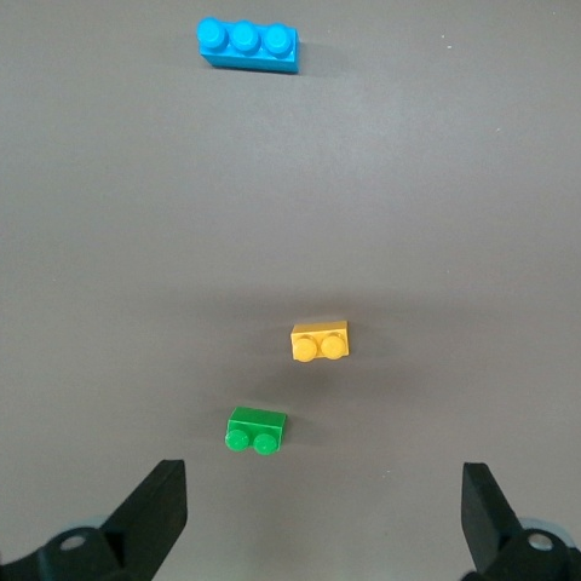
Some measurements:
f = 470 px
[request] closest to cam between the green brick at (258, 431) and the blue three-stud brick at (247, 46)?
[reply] the blue three-stud brick
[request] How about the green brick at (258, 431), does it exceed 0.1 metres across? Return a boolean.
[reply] false
